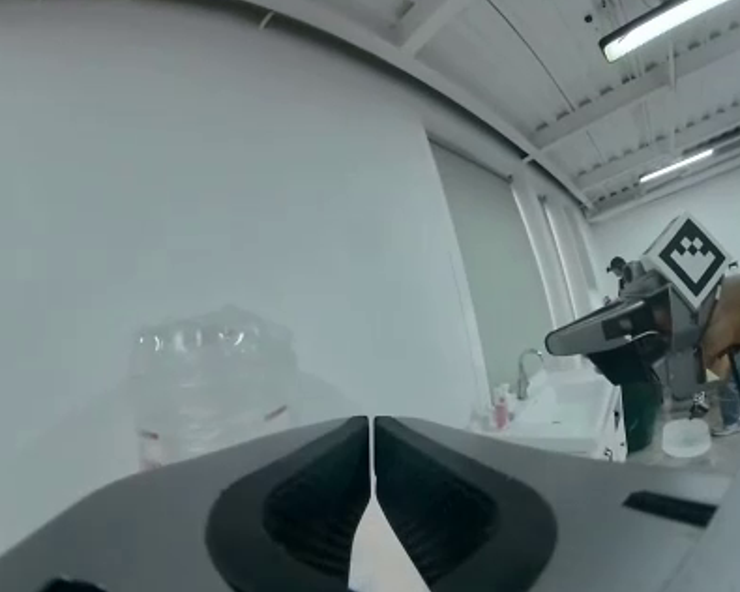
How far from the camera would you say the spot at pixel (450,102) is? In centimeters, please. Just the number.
170.8
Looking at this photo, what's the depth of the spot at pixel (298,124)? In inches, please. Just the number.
34.9
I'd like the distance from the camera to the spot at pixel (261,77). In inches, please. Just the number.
32.6
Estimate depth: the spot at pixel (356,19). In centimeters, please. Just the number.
99.4
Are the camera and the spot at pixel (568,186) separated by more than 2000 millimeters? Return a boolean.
true
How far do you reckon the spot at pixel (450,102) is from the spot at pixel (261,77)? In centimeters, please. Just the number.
143.5
